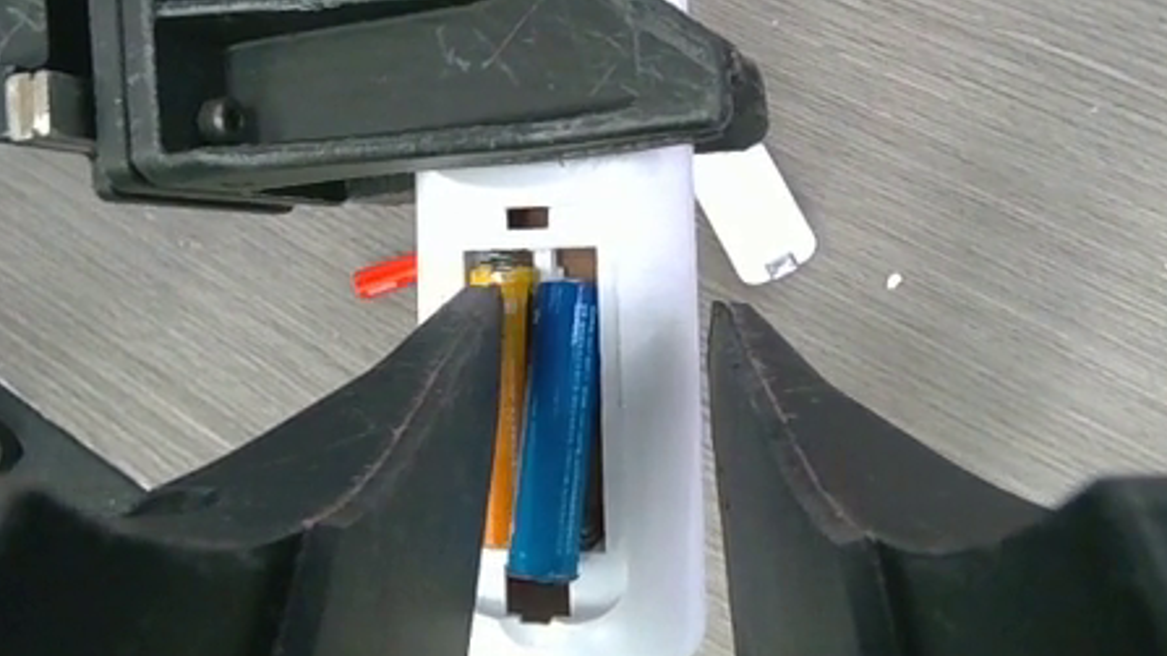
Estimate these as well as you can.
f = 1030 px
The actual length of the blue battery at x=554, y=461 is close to 4.3 centimetres.
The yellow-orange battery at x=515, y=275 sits 15.5 centimetres from the camera.
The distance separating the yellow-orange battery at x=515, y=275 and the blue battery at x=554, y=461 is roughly 2.8 centimetres.
